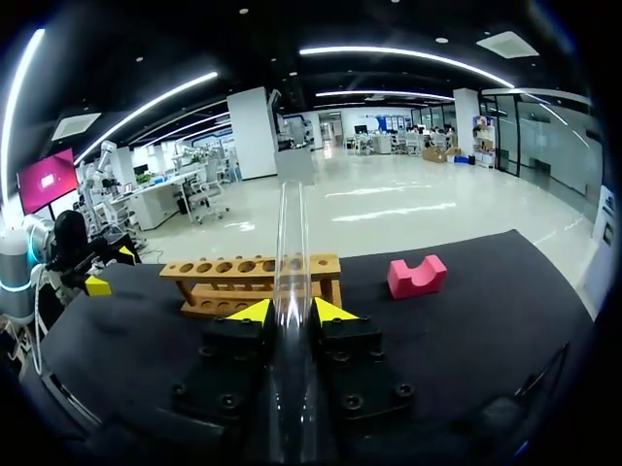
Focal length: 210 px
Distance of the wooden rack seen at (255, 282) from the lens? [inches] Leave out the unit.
8.7
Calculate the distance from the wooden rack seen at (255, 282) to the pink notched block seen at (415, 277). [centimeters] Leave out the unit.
21.5
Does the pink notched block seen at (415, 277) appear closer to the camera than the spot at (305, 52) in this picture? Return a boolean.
true
